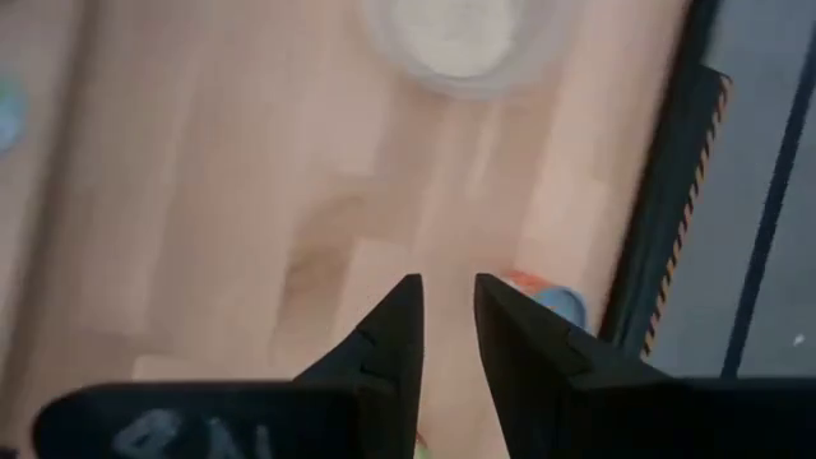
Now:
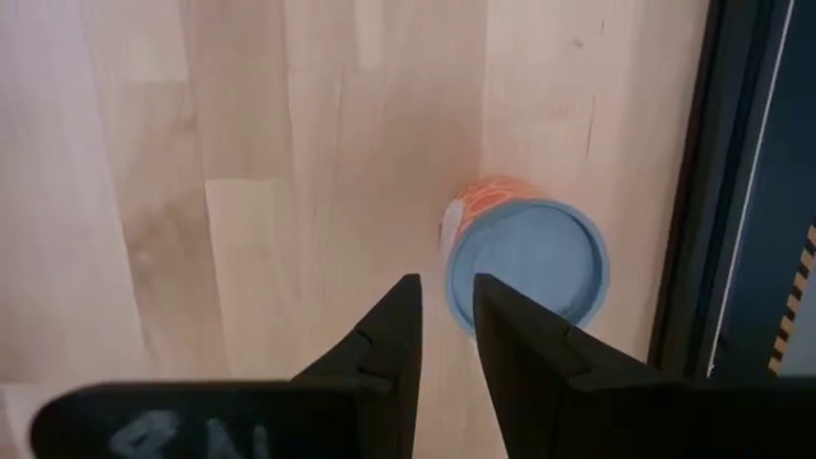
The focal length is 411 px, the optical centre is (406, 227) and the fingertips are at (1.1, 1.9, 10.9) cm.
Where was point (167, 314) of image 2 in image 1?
[295, 321]
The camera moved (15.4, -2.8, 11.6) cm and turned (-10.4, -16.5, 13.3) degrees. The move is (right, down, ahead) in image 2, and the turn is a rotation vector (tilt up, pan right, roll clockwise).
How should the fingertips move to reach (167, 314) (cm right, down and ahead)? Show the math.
Match in image 1: (295, 321)
Lens distortion: small
Corrected for the turn = (295, 321) rotated by (10.4, 16.5, -13.3) degrees = (431, 252)
Disparity in x = 431 − 167 = 264 px
Pixels from centre = 431 − 406 = 25 px
Depth = (focal length × move right − pixels from centre × move ahead) ÷ disparity = (411 × 15.4 − 25 × 11.6) ÷ 264 = (6329.4 − 290) ÷ 264 = 6039.4 ÷ 264 = 22.9 cm
Right of the camera = (x − centre x) × depth ÷ focal length = (167 − 406) × 22.9 ÷ 411 = -13.3 cm
Down from the camera = (y − centre y) × depth ÷ focal length = (314 − 227) × 22.9 ÷ 411 = 4.8 cm
From the fingertips = (right, down, depth) − fingertips = (-13.3, 4.8, 22.9) − (1.1, 1.9, 10.9) = (-14.4, 2.9, 12.0) cm
If I closed now, would that point be between the fingertips? no
